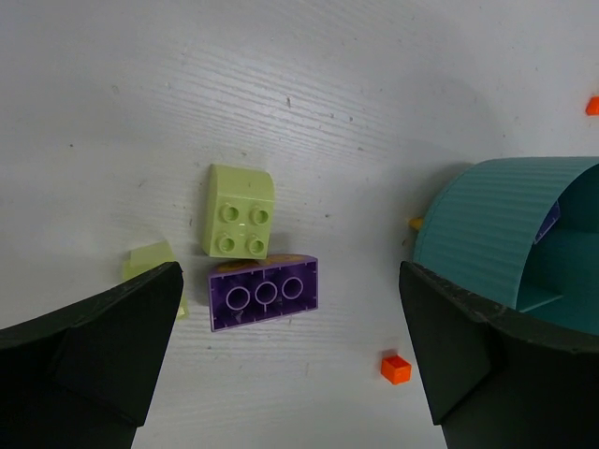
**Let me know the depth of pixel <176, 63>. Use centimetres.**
18.1 cm

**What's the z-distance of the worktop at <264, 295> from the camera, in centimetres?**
20.6 cm

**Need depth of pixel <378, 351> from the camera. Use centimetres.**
27.7 cm

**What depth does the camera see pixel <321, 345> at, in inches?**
9.9 in

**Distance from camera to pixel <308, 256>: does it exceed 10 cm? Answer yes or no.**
yes

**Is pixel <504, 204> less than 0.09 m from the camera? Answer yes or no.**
no

